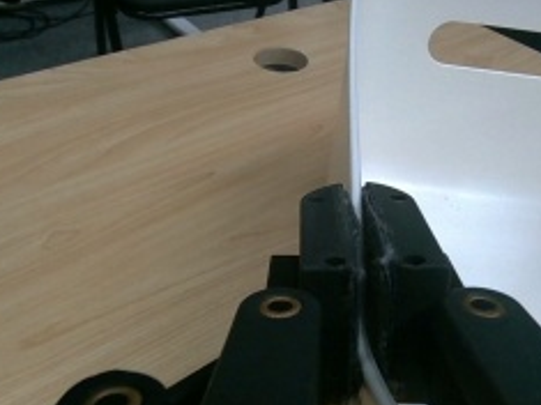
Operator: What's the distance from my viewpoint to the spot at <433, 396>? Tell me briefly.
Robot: 73 mm from the camera.
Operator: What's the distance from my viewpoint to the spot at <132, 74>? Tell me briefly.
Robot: 428 mm from the camera.
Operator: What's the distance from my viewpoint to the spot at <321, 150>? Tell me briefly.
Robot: 361 mm from the camera.
